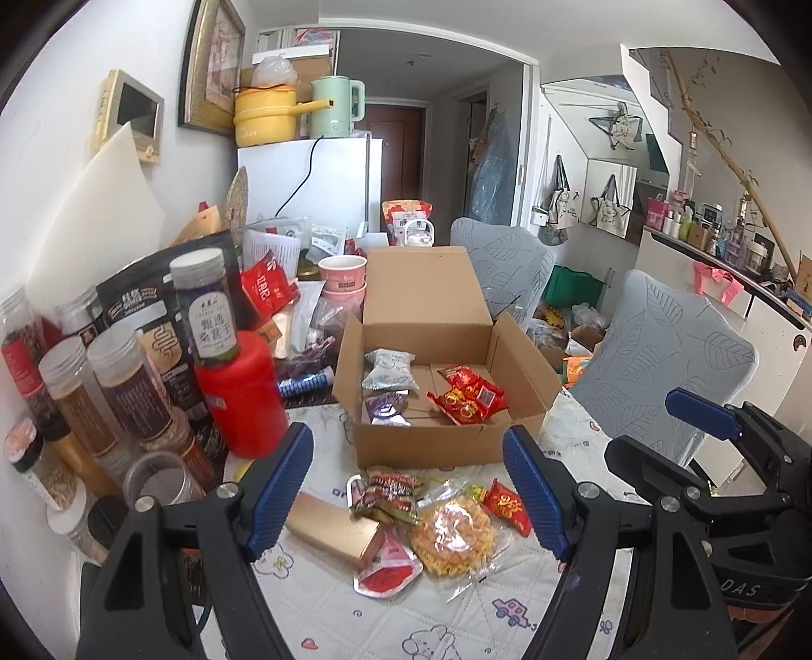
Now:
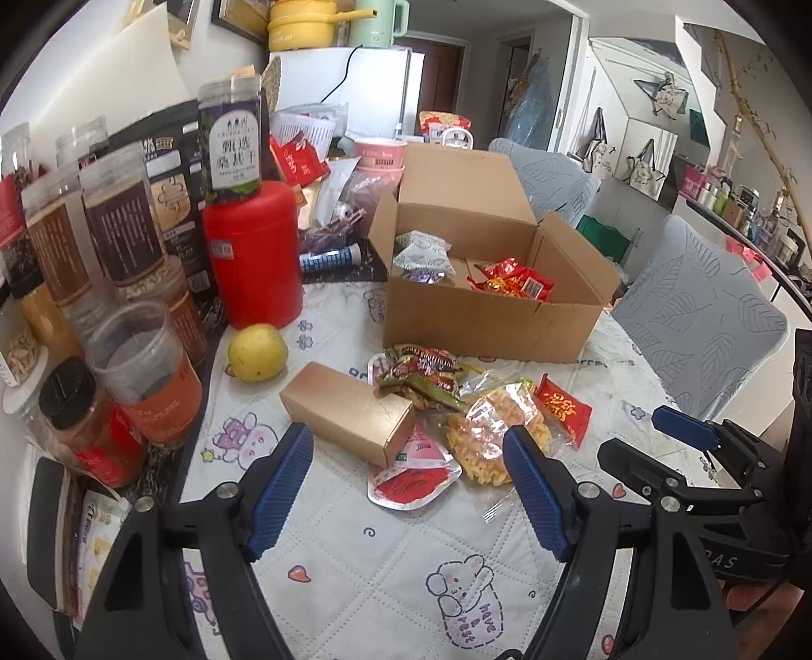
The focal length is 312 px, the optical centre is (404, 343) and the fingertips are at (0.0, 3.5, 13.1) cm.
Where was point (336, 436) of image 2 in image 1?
[325, 548]
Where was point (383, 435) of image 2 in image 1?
[359, 549]
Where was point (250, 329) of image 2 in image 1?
[249, 460]
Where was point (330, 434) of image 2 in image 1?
[321, 546]
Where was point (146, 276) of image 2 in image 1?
[161, 435]
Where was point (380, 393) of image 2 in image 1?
[355, 518]
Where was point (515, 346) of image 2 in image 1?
[470, 457]
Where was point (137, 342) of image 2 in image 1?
[159, 477]
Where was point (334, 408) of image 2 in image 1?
[321, 530]
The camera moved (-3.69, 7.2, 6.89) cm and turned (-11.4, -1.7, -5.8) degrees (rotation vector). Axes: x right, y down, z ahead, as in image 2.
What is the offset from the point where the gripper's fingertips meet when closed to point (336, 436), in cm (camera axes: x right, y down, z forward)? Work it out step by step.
Match in image 1: (325, 548)
Lens distortion: too large to triangulate
Estimated depth ≈ 22.3 cm
Right of the camera ≈ -5.1 cm
Down from the camera ≈ 6.9 cm
Offset = (right, down, depth) − fingertips = (-5.1, 6.9, 22.3) − (0.0, 3.5, 13.1) = (-5.1, 3.4, 9.2) cm
Between the fingers? no
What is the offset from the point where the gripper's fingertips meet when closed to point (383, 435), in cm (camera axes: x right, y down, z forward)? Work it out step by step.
Match in image 1: (359, 549)
Lens distortion: too large to triangulate
Estimated depth ≈ 20.4 cm
Right of the camera ≈ -1.4 cm
Down from the camera ≈ 6.2 cm
Offset = (right, down, depth) − fingertips = (-1.4, 6.2, 20.4) − (0.0, 3.5, 13.1) = (-1.4, 2.7, 7.3) cm
Between the fingers? no
